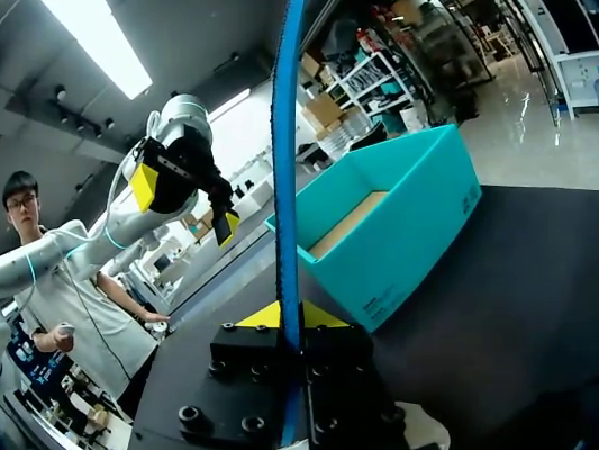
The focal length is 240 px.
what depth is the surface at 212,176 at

28.9 centimeters

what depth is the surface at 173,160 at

24.4 centimeters

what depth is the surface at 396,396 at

18.3 centimeters

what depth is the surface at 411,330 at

24.3 centimeters

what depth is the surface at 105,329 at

61.7 centimeters

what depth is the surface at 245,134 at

436.0 centimeters

